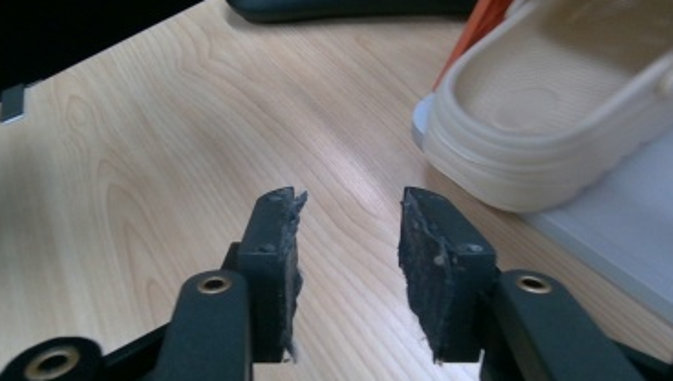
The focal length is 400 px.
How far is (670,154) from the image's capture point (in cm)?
22.3

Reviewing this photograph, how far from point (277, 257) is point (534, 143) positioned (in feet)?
0.456

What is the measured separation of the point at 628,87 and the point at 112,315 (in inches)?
10.99

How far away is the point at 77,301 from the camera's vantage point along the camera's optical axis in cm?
22.5

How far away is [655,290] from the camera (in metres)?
0.184

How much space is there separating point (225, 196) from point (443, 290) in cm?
19.9

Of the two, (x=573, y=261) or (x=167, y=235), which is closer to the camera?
(x=573, y=261)

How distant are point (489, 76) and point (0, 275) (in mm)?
318

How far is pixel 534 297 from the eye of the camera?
0.068m

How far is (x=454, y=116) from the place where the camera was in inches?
7.39

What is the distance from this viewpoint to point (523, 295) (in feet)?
0.224

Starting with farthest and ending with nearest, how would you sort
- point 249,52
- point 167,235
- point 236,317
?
point 249,52 → point 167,235 → point 236,317

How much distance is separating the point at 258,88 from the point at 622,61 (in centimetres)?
23.4

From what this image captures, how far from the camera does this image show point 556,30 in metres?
0.241

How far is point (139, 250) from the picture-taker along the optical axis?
0.240 metres

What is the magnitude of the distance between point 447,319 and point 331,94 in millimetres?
240

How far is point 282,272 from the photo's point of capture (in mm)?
75

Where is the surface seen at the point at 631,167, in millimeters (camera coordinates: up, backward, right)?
(12, -221, 159)

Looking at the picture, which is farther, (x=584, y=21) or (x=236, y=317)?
(x=584, y=21)

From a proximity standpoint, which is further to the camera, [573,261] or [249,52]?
[249,52]

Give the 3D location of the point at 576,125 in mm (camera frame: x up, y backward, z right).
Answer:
(27, -170, 100)

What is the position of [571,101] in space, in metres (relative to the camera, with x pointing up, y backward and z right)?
(0.045, -0.207, 0.119)

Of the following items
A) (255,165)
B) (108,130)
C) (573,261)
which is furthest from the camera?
(108,130)
